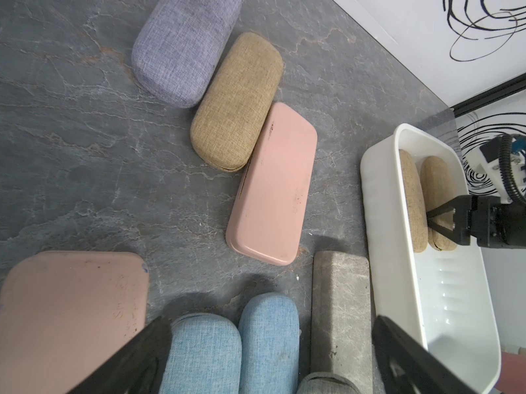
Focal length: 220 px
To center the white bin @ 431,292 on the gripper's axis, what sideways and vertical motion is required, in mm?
Right: 292 mm and down: 238 mm
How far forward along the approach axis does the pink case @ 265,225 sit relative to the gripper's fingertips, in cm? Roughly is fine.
11 cm
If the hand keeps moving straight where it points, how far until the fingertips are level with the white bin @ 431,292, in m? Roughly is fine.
0.23 m
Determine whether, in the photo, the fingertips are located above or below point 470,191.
Below
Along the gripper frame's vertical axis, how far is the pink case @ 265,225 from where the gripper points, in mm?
Down: 25 mm
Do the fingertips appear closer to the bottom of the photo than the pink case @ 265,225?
Yep
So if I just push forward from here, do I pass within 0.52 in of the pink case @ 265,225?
Nope
